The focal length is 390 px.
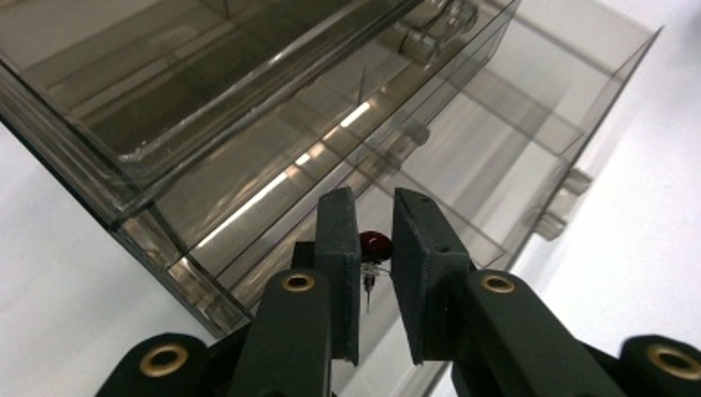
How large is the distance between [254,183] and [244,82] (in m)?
0.031

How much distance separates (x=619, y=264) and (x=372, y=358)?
134 mm

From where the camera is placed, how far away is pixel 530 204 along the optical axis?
8.32 inches

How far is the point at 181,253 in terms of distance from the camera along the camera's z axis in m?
0.100

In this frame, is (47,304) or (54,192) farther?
(54,192)

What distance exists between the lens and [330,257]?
78mm

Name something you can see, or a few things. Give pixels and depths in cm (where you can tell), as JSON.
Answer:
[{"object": "small dark-red component", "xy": [373, 244]}, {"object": "box", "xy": [254, 96], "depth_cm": 8.9}]

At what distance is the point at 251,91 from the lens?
9.0 centimetres

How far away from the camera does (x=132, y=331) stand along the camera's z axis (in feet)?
0.521

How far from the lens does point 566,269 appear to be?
0.639ft

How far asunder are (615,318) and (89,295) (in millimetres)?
237

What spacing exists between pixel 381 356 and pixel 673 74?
281 millimetres

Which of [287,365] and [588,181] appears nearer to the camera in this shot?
[287,365]

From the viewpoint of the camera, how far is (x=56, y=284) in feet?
0.540

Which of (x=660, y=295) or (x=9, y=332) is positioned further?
(x=660, y=295)

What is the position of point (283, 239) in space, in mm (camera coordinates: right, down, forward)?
(-31, 19, 179)

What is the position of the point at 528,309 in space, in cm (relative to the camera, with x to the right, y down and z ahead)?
(2.9, 1.8, 6.5)

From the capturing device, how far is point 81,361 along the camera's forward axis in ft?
0.497
